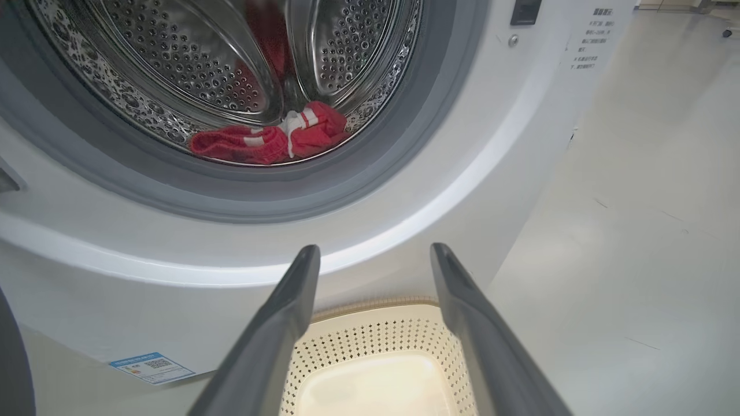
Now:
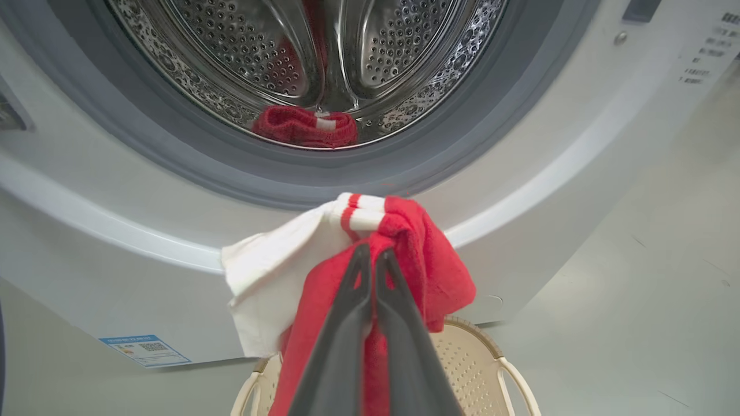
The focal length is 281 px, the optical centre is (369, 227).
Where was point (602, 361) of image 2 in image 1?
[572, 316]
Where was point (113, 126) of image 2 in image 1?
[94, 176]
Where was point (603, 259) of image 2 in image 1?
[567, 223]
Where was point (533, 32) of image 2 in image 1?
[438, 47]
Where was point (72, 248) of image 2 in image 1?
[73, 284]
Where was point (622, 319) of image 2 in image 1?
[588, 275]
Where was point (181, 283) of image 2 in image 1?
[175, 301]
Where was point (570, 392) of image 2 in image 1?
[545, 347]
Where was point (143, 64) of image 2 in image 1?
[111, 116]
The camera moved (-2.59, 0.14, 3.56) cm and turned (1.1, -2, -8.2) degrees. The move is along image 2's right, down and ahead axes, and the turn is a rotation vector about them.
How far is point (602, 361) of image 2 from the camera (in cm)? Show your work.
Match in image 1: (572, 316)
Lens distortion: too large to triangulate
Depth: about 44.7 cm
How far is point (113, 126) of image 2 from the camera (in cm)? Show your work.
Match in image 1: (94, 176)
Lens distortion: too large to triangulate
Depth: about 16.0 cm
